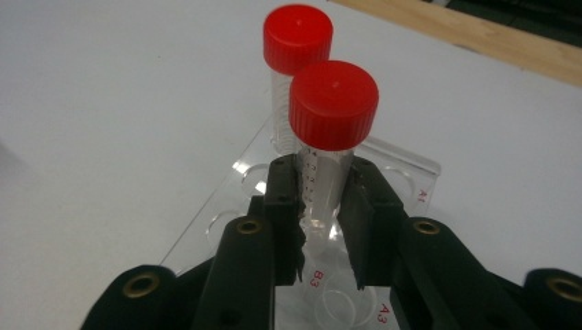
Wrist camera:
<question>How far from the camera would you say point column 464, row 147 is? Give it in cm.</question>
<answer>I'd estimate 22.0 cm.</answer>
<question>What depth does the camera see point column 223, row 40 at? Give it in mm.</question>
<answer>It's 287 mm away.</answer>
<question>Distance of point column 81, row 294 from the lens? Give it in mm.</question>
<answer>It's 165 mm away.</answer>
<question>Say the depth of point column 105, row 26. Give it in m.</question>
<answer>It's about 0.300 m away.</answer>
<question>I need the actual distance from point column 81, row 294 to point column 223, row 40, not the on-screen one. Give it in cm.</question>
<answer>That's roughly 23.4 cm.</answer>
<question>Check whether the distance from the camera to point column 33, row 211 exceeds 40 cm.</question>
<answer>no</answer>
